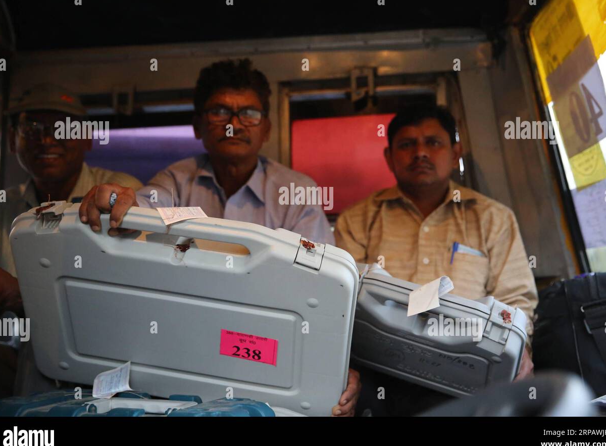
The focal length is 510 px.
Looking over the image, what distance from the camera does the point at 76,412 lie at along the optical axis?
127 cm

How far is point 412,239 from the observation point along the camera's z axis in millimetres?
2807

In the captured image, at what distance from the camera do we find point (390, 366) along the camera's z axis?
6.42ft

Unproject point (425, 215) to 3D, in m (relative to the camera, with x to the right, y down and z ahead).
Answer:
(0.70, -0.04, 2.88)

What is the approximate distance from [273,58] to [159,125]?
3.01 feet

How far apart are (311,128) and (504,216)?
1.42 metres

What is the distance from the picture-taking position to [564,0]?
2.80m

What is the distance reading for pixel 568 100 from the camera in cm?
289

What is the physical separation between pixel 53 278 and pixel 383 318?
3.49 ft

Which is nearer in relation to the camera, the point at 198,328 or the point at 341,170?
the point at 198,328

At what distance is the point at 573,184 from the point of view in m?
3.00

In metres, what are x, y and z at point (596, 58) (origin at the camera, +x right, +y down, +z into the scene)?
(1.50, -0.84, 2.58)

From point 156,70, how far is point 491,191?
2.39 meters

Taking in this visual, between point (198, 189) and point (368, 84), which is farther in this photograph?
point (368, 84)

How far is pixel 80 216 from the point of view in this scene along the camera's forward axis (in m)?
1.48

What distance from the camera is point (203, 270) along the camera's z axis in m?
1.44

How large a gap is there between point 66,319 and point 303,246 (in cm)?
81

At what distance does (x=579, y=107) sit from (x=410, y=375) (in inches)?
73.3

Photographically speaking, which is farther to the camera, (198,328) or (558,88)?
(558,88)

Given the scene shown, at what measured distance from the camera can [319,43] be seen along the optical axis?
11.3 feet

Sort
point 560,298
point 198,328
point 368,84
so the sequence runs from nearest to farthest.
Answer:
point 198,328 < point 560,298 < point 368,84

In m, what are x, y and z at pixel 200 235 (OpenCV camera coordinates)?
(-0.29, 0.03, 1.41)

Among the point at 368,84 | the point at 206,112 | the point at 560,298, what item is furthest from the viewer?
the point at 368,84
